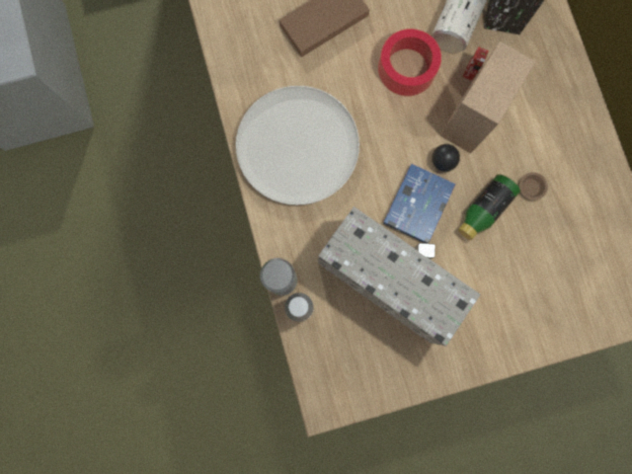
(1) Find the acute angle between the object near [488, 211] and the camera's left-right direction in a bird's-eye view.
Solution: approx. 49°
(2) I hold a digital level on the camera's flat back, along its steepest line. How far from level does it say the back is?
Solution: approx. 8°
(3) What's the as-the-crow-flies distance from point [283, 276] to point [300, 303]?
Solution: approx. 5.8 centimeters
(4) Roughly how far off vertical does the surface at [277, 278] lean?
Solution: approx. 90°
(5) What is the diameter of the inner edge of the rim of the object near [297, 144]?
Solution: approx. 21.7 centimeters
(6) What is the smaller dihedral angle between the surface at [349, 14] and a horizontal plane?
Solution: approx. 1°
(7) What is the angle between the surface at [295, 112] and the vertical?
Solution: approx. 90°
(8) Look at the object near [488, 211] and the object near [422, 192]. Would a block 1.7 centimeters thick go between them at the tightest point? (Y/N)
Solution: Y
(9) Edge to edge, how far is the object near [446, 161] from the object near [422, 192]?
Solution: approx. 0.9 centimeters
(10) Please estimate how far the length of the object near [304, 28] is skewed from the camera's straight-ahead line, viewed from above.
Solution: approx. 56°
